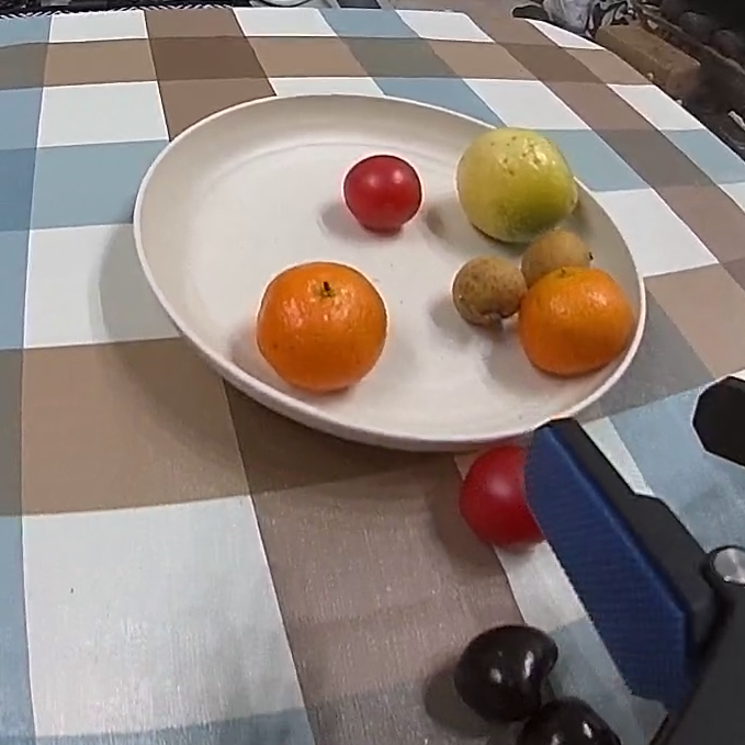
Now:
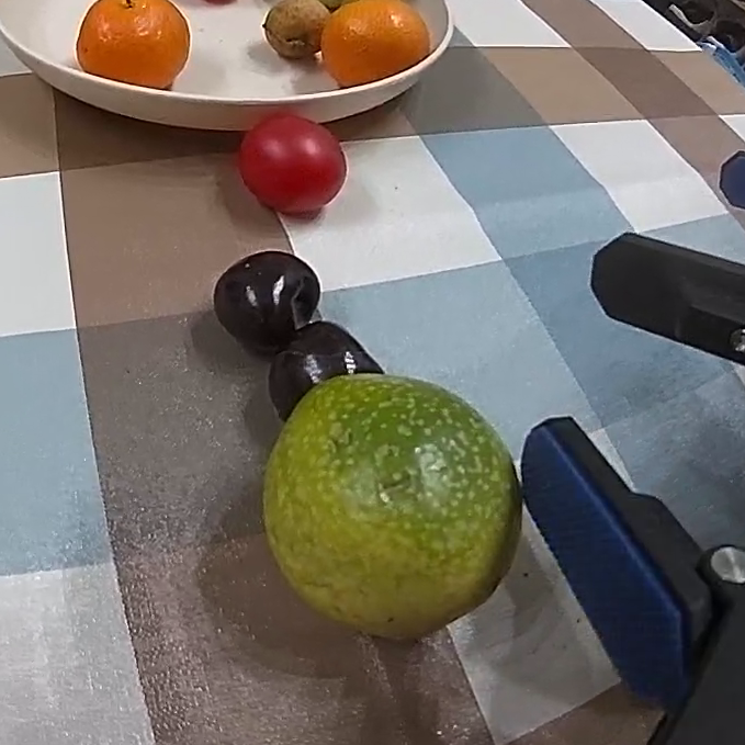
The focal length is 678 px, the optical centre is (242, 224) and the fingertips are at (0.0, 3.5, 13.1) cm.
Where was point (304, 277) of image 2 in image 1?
[547, 649]
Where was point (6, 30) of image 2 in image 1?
[155, 284]
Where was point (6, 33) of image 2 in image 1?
[156, 289]
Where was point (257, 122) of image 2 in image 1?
[476, 457]
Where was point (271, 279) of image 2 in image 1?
[517, 658]
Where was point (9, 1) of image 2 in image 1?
[156, 236]
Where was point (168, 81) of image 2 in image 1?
[359, 377]
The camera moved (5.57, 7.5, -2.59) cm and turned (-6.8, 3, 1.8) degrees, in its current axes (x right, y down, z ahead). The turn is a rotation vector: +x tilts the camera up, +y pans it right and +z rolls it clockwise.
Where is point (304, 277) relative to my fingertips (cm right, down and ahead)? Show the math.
Same point in image 1: (547, 649)
Lens distortion: too large to triangulate
Depth by eye ≈ 17.2 cm
Right of the camera = (x - centre x) · depth / focal length = (304 - 242) · 17.2 / 678 = 1.6 cm
Down from the camera = (y - centre y) · depth / focal length = (277 - 224) · 17.2 / 678 = 1.3 cm
From the fingertips = (right, down, depth) - fingertips = (1.6, 1.3, 17.2) - (0.0, 3.5, 13.1) = (1.6, -2.2, 4.1) cm
Between the fingers? no
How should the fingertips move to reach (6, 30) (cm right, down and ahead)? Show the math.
Same point in image 1: (155, 284)
Lens distortion: too large to triangulate
Depth by eye ≈ 23.2 cm
Right of the camera ≈ -8.7 cm
Down from the camera ≈ -7.2 cm
From the fingertips = (right, down, depth) - fingertips = (-8.7, -7.2, 23.2) - (0.0, 3.5, 13.1) = (-8.7, -10.7, 10.1) cm
Between the fingers? no
